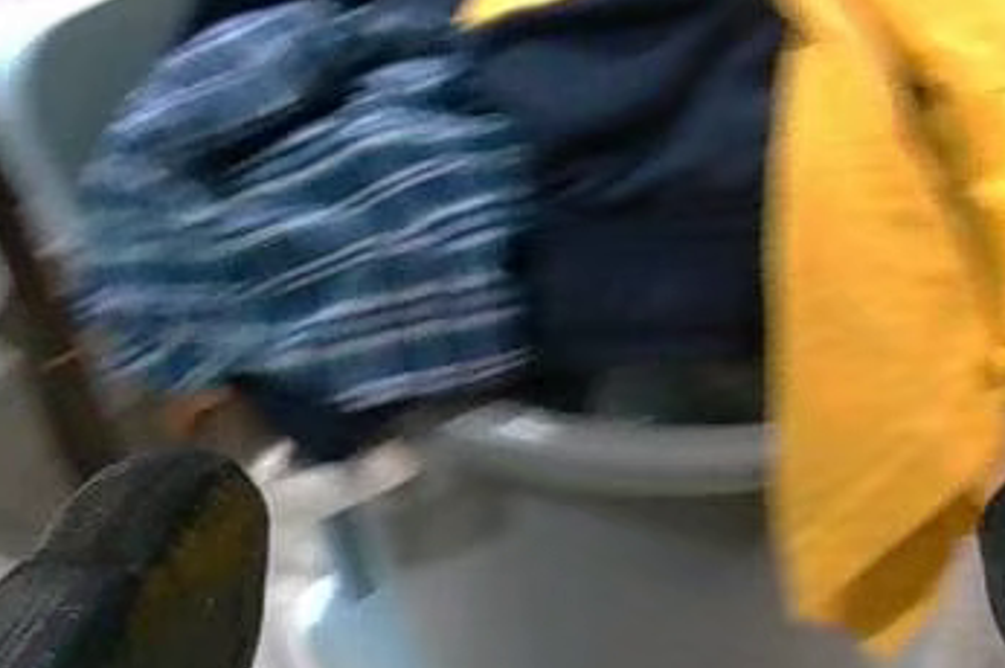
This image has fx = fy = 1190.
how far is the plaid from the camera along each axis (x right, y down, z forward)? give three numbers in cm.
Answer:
(-7.8, -7.2, 33.5)
